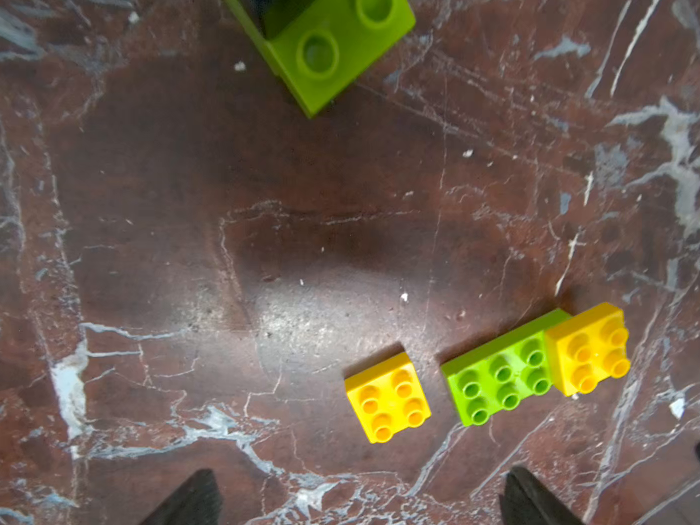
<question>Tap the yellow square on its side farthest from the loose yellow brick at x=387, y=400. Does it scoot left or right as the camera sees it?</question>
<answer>Left</answer>
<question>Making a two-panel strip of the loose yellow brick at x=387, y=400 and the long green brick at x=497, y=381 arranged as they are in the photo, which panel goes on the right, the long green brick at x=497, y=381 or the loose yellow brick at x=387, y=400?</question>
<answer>The long green brick</answer>
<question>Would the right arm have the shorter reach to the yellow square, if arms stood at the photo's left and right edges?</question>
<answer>Yes</answer>
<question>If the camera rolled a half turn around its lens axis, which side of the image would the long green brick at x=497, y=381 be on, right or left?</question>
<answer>Left</answer>
